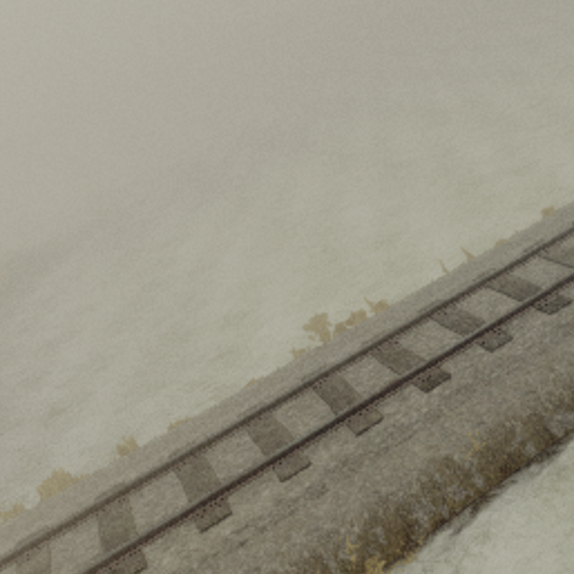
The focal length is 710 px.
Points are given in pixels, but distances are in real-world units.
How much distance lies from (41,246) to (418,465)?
30.1 meters

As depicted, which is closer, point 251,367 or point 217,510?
point 217,510

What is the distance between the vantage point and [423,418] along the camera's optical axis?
1188 cm

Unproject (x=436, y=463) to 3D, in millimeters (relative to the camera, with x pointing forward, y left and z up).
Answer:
(10999, -2307, -2616)

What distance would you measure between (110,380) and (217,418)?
6413 millimetres

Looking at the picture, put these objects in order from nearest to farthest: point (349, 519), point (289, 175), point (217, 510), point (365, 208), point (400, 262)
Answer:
point (349, 519) < point (217, 510) < point (400, 262) < point (365, 208) < point (289, 175)

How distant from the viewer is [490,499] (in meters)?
10.8

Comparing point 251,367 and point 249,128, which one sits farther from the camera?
point 249,128

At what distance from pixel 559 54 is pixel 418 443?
3080 cm

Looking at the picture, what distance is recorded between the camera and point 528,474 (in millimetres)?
10933

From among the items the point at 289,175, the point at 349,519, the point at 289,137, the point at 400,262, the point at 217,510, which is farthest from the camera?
the point at 289,137

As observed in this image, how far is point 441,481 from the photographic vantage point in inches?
429

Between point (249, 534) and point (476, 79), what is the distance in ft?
104

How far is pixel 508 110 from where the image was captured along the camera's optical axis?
99.1 ft

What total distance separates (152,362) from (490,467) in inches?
448

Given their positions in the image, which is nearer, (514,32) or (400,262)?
(400,262)

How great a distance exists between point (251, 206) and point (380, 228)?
28.3ft

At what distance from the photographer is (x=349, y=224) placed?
24.6 metres

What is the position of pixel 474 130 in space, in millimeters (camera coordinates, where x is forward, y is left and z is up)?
(29346, -8054, 6731)

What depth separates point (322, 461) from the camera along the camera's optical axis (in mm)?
11841

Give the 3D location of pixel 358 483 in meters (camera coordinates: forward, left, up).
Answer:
(11.27, -1.14, -2.95)
